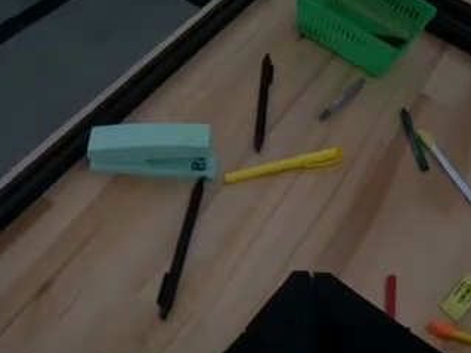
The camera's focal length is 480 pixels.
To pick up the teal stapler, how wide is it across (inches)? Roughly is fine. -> About 2 inches.
